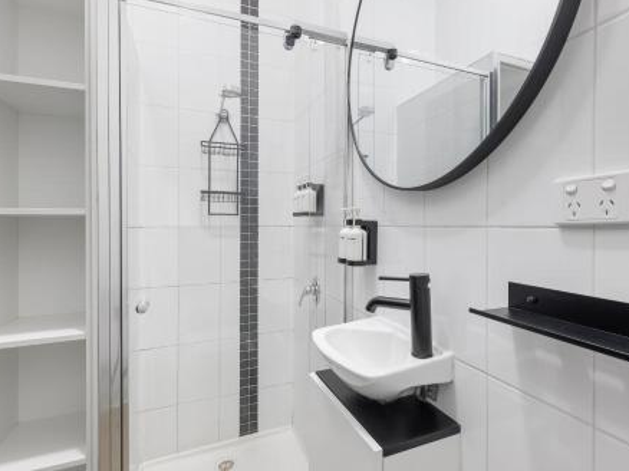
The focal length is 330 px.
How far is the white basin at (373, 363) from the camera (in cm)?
92.1
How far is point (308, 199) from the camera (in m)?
1.657
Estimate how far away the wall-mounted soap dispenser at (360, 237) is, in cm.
119.5
